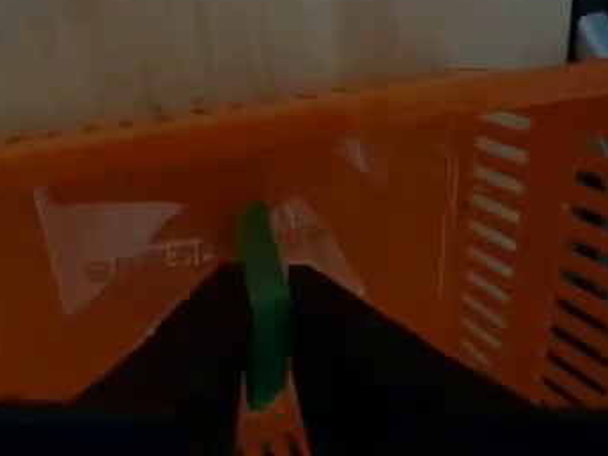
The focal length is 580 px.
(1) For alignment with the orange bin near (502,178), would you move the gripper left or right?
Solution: right
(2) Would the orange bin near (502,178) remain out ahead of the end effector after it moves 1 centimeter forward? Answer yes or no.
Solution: yes
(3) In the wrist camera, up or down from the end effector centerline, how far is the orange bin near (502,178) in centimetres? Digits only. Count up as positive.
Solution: 1.6
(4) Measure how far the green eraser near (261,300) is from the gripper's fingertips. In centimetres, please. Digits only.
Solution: 1.5
